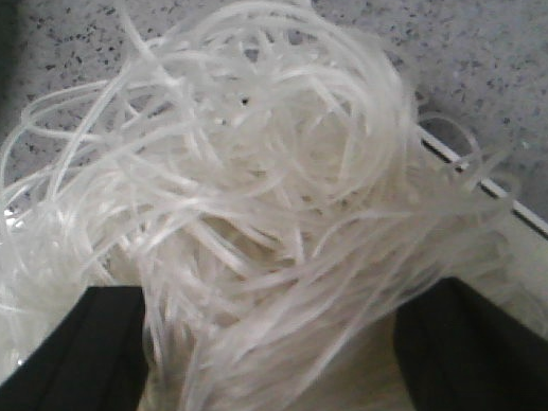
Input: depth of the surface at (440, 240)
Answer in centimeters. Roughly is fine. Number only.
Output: 12
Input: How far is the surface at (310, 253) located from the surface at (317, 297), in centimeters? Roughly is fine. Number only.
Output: 1
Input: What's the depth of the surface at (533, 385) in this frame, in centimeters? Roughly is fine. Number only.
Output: 8
